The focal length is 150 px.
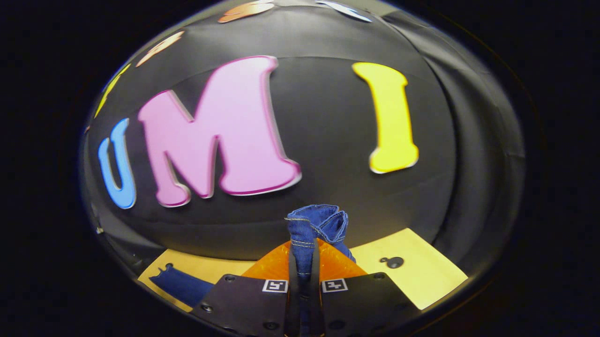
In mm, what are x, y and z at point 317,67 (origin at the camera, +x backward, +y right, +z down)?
(-210, 31, -217)

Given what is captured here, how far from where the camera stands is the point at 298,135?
265 mm

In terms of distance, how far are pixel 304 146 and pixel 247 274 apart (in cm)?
24.8

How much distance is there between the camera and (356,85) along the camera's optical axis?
232 millimetres

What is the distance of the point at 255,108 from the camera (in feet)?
0.76

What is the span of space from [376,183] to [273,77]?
345 mm

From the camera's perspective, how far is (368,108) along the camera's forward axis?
25.4 cm

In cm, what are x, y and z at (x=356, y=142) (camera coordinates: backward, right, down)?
(-28.3, 11.2, -6.9)

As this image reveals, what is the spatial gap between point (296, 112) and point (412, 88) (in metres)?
0.30

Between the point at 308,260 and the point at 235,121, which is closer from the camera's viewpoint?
the point at 308,260

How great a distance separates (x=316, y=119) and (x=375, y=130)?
13.0cm

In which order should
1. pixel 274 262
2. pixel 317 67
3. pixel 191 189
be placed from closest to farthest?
pixel 274 262 → pixel 317 67 → pixel 191 189

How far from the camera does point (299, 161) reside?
0.945 feet

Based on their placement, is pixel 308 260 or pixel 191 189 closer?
pixel 308 260

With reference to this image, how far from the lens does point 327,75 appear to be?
0.22 meters

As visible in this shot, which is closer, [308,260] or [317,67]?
[308,260]

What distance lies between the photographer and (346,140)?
0.28 m

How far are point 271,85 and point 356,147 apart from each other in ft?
0.70

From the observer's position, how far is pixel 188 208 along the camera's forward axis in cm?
31.9

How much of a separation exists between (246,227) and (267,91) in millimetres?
367

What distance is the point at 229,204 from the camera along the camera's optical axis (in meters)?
0.32

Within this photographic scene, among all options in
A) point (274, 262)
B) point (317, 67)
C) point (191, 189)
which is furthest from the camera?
point (191, 189)

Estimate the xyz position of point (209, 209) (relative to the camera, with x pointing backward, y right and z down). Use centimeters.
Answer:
(-32.2, -23.4, 10.8)
